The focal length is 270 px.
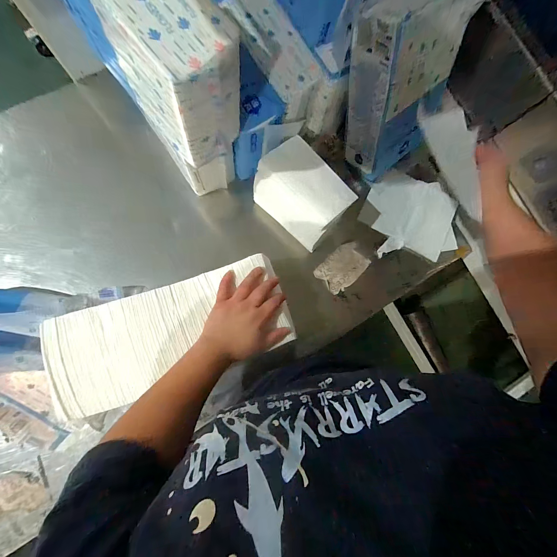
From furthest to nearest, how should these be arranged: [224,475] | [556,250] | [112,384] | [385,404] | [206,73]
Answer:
[112,384]
[556,250]
[206,73]
[385,404]
[224,475]

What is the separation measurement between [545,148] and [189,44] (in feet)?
1.842

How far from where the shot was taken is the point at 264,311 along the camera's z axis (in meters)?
0.416

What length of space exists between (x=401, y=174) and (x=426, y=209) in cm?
9.6

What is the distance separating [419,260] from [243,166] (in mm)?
400

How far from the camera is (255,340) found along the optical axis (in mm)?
401

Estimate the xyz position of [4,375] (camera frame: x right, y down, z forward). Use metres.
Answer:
(-0.406, 0.143, 0.398)

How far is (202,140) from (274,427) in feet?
1.096

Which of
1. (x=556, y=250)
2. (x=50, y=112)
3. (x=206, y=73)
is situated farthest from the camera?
(x=50, y=112)

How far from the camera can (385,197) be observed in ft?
1.897

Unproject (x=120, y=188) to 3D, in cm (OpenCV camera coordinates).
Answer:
(-42.0, -24.0, 71.5)

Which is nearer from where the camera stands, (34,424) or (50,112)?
(34,424)

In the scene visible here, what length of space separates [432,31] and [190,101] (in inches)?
13.78

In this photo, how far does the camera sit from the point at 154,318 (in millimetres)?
416

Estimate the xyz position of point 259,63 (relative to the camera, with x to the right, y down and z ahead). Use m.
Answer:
(-0.030, -0.334, 0.418)

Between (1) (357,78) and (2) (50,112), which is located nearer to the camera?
(1) (357,78)

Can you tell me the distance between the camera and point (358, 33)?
379 millimetres

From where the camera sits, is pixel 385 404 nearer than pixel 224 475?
No

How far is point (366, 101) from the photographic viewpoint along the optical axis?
1.456 ft

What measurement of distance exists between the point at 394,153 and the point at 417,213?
5.29 inches

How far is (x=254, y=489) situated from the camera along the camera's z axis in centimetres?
16.0

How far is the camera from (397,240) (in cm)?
56.4

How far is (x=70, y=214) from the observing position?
62.9cm
